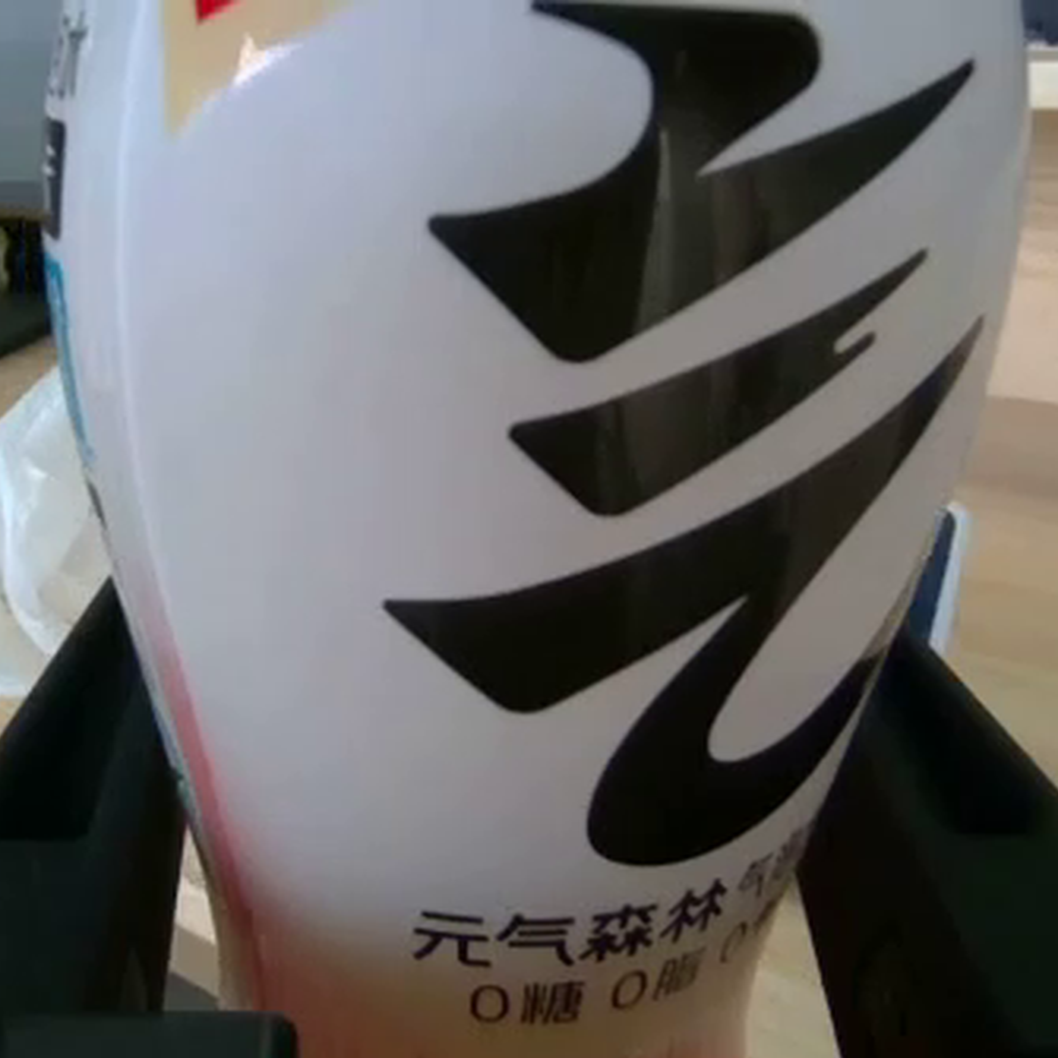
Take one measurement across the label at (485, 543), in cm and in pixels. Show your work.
Physical size: about 5.9 cm
Endpoints: (108, 543), (933, 543)
Size in pixels = 933 - 108 = 825 px
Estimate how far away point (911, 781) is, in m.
0.085
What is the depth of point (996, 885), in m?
0.074
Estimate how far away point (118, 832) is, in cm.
8.0
